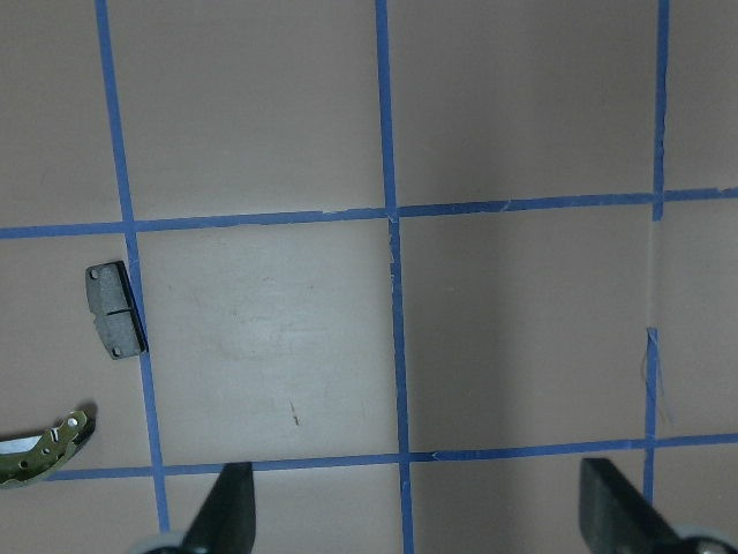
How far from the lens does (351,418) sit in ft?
1.700

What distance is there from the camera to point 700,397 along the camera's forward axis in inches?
20.40

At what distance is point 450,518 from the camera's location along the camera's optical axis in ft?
1.757

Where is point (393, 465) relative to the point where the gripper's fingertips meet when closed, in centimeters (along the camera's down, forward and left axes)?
(12.6, 36.6, -0.9)

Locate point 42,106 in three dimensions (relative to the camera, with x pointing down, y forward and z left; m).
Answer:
(-0.152, 0.469, 0.291)

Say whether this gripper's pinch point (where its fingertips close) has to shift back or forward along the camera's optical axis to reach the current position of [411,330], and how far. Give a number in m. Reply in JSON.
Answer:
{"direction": "forward", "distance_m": 0.344}

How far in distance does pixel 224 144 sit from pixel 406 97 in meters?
0.167

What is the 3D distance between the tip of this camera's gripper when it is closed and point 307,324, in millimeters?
351

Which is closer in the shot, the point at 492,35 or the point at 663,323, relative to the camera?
the point at 492,35

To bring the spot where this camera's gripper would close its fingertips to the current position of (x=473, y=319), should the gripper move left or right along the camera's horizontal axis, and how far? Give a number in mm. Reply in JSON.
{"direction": "right", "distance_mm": 83}

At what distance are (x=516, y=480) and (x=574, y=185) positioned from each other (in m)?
0.291

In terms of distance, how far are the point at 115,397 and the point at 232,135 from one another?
27.2 centimetres

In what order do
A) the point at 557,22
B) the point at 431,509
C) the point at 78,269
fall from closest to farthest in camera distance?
the point at 557,22 < the point at 78,269 < the point at 431,509

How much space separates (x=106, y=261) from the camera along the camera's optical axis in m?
0.491

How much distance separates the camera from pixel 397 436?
52.1 cm

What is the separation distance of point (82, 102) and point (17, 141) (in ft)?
0.227

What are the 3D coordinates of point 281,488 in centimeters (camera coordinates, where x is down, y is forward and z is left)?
(20.7, 52.9, 8.9)

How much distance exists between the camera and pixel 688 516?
0.538 metres

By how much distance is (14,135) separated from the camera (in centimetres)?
47.3

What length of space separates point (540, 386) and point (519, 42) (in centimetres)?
31.5

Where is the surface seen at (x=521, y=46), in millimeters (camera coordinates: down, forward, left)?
(-202, 465, -130)

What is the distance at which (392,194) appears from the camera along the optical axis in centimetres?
48.4

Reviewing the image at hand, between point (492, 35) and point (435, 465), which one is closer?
point (492, 35)

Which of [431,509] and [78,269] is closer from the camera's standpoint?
[78,269]

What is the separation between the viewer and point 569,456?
0.526 metres

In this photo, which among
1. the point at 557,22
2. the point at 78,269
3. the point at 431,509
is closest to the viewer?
the point at 557,22

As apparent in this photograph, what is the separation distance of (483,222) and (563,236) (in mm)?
75
